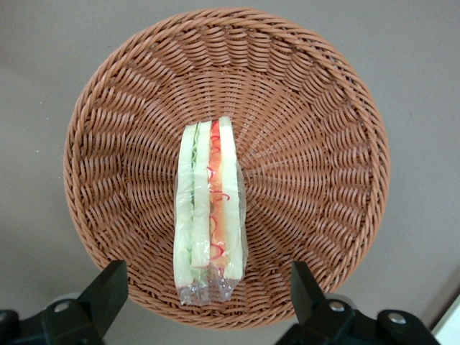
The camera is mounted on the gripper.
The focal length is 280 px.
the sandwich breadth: 53 millimetres
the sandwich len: 152 millimetres
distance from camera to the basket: 284 millimetres
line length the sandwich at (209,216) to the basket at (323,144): 149 millimetres
